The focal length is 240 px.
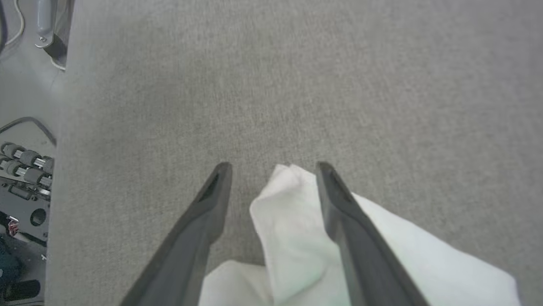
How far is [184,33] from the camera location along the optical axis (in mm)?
174

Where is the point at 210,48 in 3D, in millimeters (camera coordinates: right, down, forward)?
(-42, -73, 166)

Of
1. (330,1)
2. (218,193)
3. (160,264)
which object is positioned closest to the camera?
(160,264)

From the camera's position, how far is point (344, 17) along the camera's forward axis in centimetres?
16.7

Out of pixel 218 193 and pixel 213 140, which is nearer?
pixel 218 193

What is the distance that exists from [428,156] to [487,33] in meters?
0.115

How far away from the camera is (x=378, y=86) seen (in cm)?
14.6

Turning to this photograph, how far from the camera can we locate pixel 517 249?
11.2cm

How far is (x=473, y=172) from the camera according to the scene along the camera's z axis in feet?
0.413

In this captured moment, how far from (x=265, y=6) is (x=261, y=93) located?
0.245 ft

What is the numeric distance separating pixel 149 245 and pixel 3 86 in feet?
2.885

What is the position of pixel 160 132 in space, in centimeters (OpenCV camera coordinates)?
(-7.0, -1.3, 15.1)

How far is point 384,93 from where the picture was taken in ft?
0.474

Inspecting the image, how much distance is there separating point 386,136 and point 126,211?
0.511 feet

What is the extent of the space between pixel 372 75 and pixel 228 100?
91mm

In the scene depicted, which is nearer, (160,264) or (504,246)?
(160,264)

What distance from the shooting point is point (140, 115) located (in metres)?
0.158

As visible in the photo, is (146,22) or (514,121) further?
(146,22)

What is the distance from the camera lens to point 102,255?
0.132 m

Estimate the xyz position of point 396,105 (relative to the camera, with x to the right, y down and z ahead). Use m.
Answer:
(0.074, -0.028, 0.141)

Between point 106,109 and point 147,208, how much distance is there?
8.2cm

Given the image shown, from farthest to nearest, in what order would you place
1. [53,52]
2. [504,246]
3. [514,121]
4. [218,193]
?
[53,52] → [514,121] → [504,246] → [218,193]

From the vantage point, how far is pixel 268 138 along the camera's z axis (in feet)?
0.456
